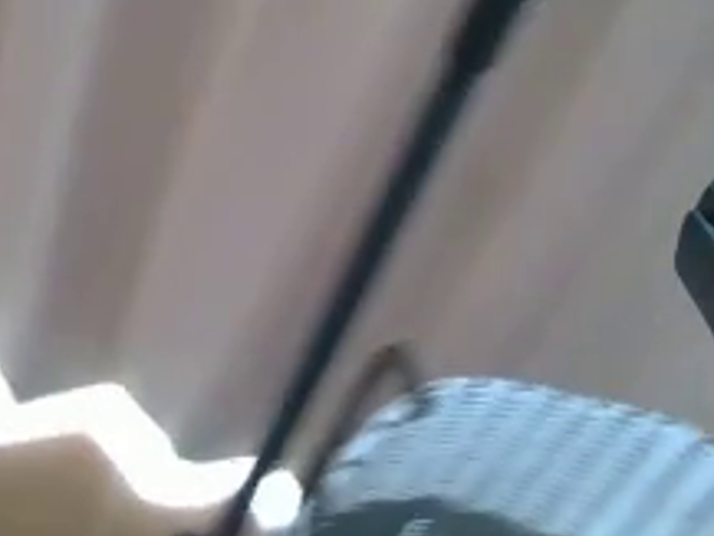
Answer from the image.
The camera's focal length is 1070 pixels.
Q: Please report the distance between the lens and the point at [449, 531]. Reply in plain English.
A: Judging by eye, the point at [449, 531] is 90.4 centimetres from the camera.
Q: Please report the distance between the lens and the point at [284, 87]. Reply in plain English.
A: Judging by eye, the point at [284, 87] is 86.7 centimetres from the camera.
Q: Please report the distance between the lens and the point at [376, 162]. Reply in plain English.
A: Judging by eye, the point at [376, 162] is 90.8 centimetres from the camera.
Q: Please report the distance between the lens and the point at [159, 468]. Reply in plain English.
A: Judging by eye, the point at [159, 468] is 107.1 centimetres from the camera.
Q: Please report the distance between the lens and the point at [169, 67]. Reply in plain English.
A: Judging by eye, the point at [169, 67] is 85.8 centimetres from the camera.
